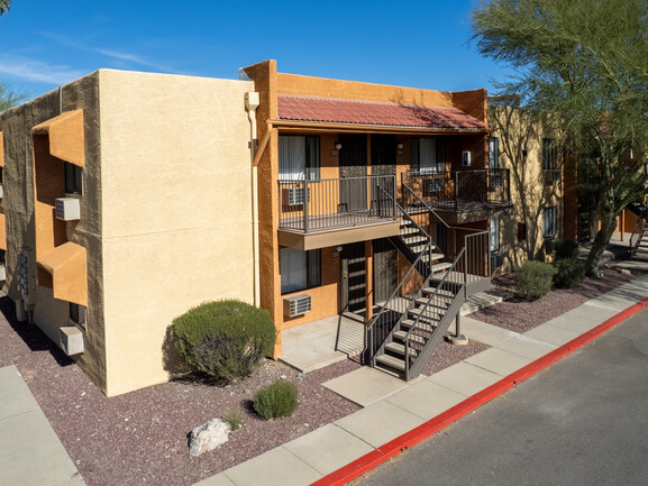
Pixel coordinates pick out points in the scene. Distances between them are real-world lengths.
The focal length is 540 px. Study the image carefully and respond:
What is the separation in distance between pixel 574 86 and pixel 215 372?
13371 mm

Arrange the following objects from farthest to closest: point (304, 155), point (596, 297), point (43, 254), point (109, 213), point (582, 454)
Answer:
1. point (596, 297)
2. point (304, 155)
3. point (43, 254)
4. point (109, 213)
5. point (582, 454)

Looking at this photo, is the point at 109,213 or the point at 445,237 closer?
the point at 109,213

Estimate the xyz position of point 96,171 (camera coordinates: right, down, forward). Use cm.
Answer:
(-409, -129, 971)

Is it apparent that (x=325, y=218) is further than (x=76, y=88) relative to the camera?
Yes

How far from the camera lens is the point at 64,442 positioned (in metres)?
8.53

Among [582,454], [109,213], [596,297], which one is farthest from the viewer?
[596,297]

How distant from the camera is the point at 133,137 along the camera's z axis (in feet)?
32.1

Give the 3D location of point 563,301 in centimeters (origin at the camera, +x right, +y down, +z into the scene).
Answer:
(715, 175, 1609)

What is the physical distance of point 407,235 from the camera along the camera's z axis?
13891 millimetres

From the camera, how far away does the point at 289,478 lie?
7.41 metres

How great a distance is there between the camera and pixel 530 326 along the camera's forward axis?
45.5 ft

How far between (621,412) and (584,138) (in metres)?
11.3

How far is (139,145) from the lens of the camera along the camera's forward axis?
9892mm

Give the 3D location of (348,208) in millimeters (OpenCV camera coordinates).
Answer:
(649, -914, 14160)

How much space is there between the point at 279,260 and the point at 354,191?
11.0 ft

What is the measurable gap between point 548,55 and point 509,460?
43.1 ft

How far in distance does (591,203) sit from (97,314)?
22.1 meters

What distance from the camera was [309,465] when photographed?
7.74 metres

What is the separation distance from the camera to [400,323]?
38.6 ft

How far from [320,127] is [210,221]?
10.9 feet

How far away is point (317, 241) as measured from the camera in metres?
11.2

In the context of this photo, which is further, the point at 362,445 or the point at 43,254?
the point at 43,254
